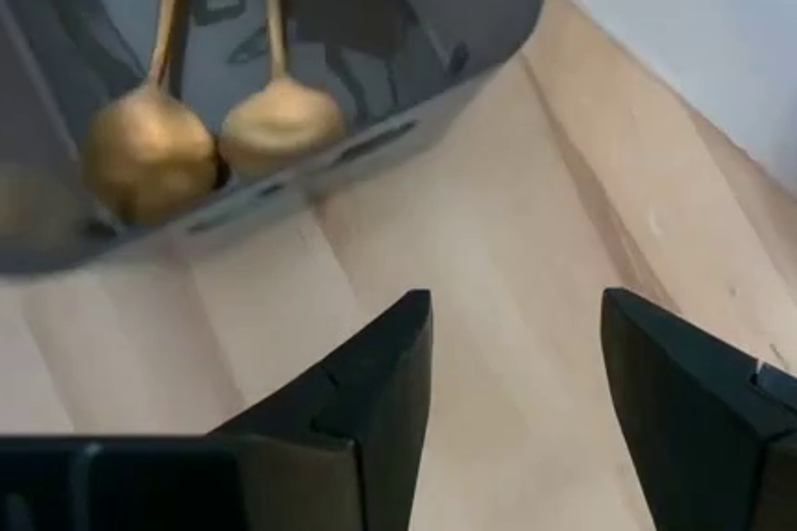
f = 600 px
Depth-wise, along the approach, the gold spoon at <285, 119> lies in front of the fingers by 8.1 centimeters.
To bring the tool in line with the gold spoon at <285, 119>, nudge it left.
